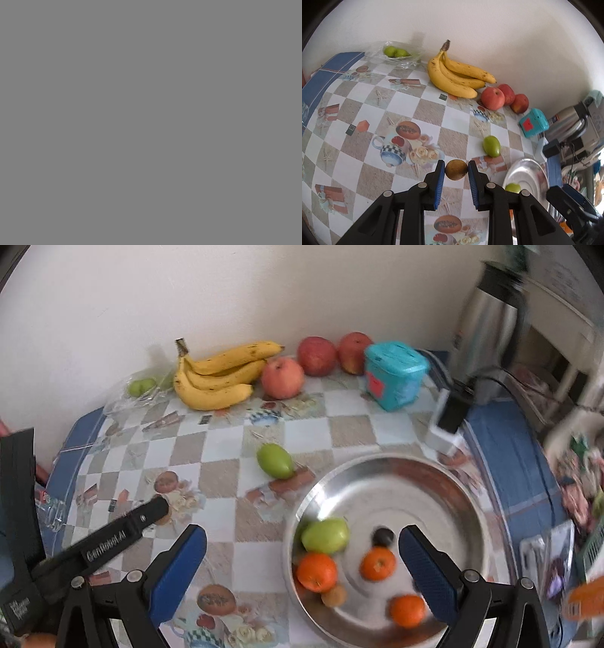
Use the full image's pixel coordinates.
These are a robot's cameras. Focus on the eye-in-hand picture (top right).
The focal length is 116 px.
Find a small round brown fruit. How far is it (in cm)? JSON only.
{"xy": [456, 170], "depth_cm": 11.9}
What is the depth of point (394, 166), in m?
0.185
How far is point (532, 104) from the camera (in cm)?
47.0
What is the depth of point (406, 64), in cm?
25.5
